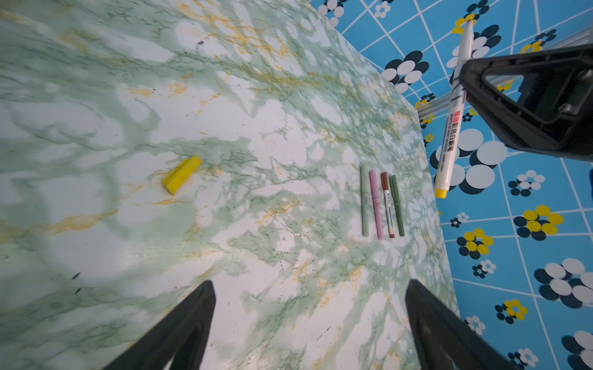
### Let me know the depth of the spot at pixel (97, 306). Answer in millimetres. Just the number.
149

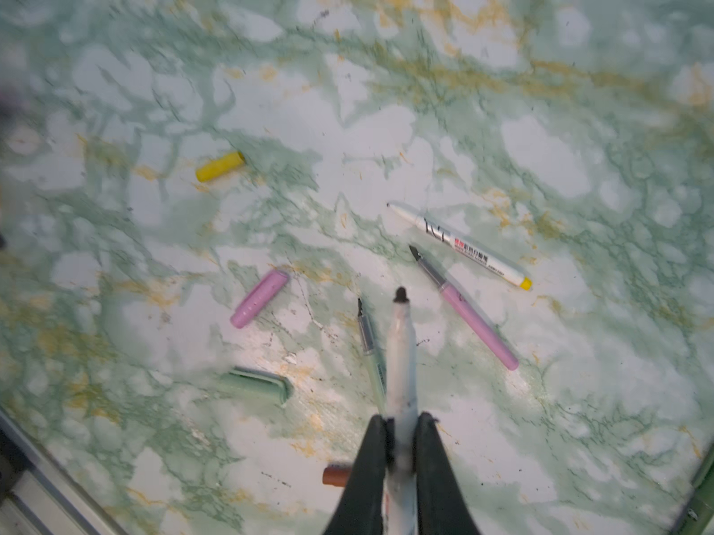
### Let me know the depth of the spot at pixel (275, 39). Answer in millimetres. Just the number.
271

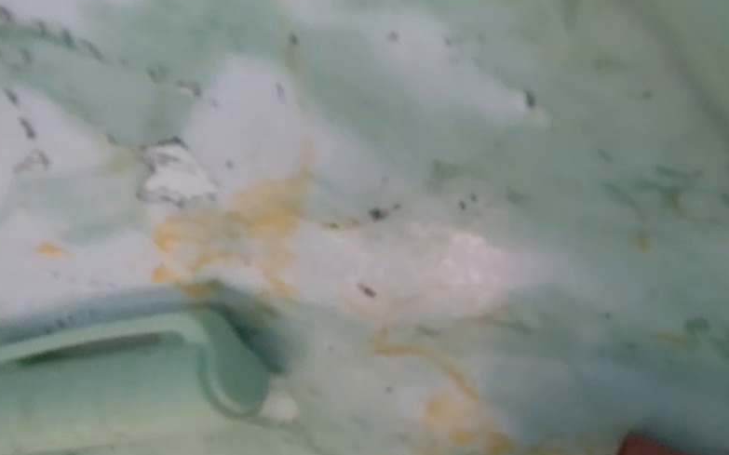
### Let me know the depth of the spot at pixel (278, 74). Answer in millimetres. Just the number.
88

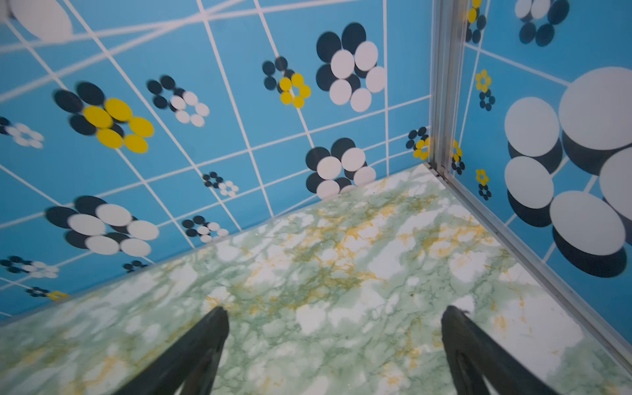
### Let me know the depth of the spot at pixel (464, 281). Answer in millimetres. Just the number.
303

